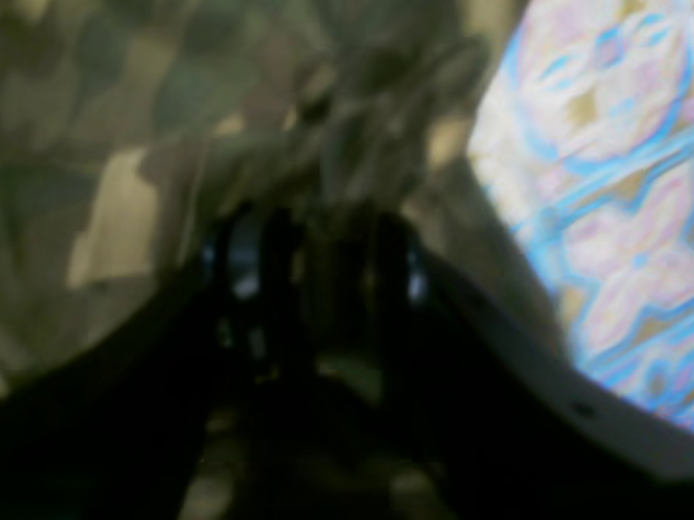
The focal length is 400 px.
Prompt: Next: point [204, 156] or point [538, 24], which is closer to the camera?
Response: Point [204, 156] sits closer.

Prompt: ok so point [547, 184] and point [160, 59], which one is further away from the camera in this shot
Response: That's point [547, 184].

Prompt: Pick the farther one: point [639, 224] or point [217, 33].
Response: Point [639, 224] is farther.

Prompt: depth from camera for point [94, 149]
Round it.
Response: It's about 4 inches away.

